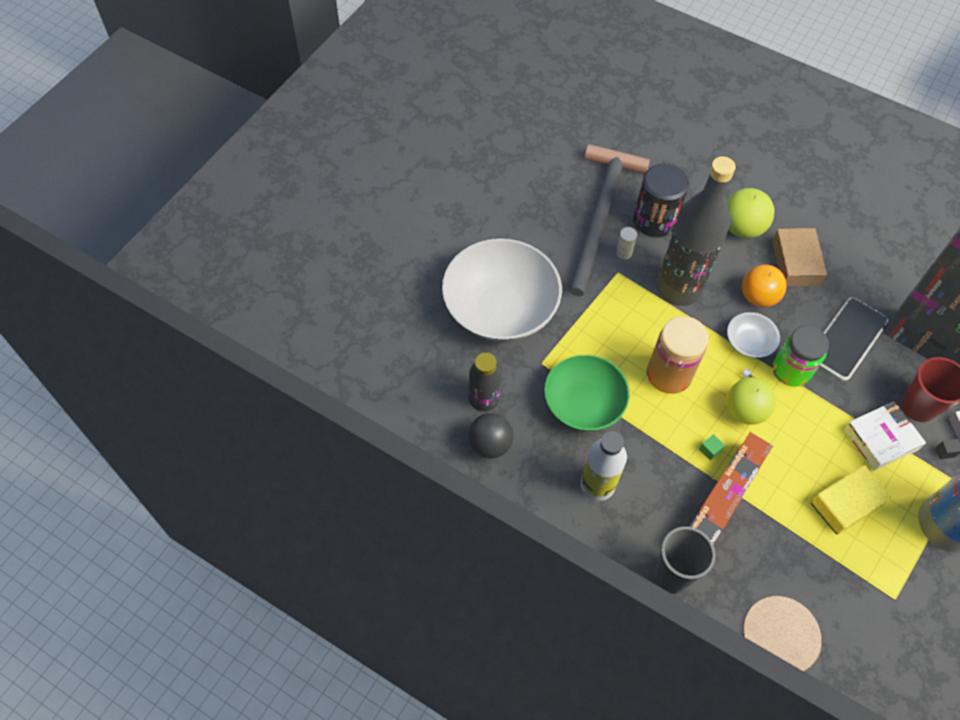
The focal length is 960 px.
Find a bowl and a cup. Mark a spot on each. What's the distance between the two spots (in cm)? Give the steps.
Bowl: pixel (587, 392), depth ≈ 146.5 cm
Cup: pixel (684, 559), depth ≈ 132.4 cm
Offset across the image ≈ 25.5 cm
Depth offset = 146.5 - 132.4 = 14.1 cm
Straight-line distance = sqrt(offset across the image^2 + depth offset^2) = sqrt(25.5^2 + 14.1^2) = 29.1 cm
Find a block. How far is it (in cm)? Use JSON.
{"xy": [948, 449], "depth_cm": 140.9}
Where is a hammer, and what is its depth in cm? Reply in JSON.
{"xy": [602, 208], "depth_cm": 161.3}
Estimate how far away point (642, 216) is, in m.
1.58
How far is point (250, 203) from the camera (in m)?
1.64
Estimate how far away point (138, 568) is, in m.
2.25
